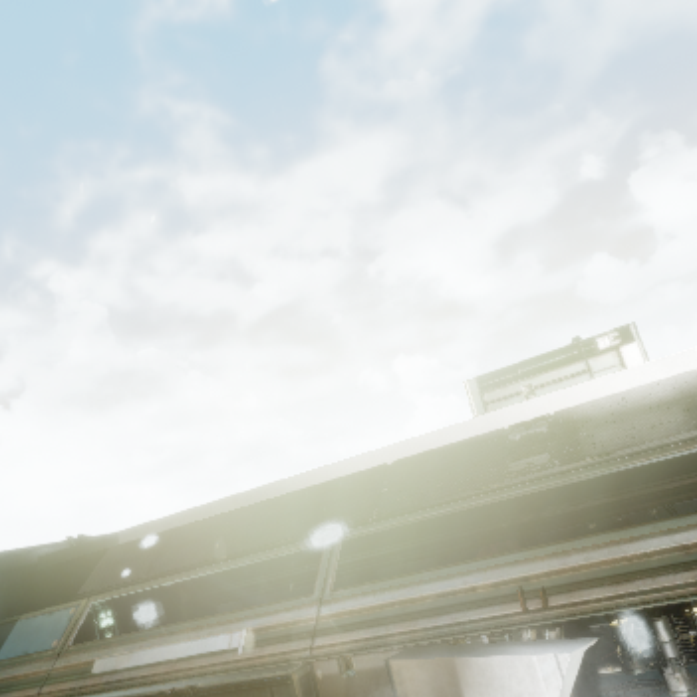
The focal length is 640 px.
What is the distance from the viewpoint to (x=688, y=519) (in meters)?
4.40

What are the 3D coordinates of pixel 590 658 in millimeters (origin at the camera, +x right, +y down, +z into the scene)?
(4477, 5837, 11539)

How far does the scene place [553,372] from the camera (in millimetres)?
9887

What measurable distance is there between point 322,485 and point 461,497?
2.26m

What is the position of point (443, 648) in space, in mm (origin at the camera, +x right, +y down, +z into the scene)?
(656, 2113, 4291)

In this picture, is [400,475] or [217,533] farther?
[217,533]

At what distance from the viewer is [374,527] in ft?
19.5

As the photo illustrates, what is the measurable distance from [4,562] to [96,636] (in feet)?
6.69

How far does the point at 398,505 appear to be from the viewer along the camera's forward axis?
6956 millimetres

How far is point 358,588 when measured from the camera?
544cm

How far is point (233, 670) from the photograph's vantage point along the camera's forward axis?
5369 mm

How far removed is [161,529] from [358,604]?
5352mm

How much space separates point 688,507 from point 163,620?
10.3 m

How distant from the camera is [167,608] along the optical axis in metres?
13.0

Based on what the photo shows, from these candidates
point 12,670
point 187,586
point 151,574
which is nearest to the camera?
point 12,670

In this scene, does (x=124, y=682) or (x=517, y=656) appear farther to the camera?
(x=124, y=682)

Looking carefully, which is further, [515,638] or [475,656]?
[515,638]

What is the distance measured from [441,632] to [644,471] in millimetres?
6735

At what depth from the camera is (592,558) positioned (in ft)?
14.8

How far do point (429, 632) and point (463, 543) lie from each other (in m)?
7.33

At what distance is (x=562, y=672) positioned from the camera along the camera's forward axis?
3432 millimetres

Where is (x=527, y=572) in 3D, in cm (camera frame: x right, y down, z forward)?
(134, 172, 470)

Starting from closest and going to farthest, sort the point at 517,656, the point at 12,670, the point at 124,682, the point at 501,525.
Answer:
the point at 517,656, the point at 124,682, the point at 12,670, the point at 501,525
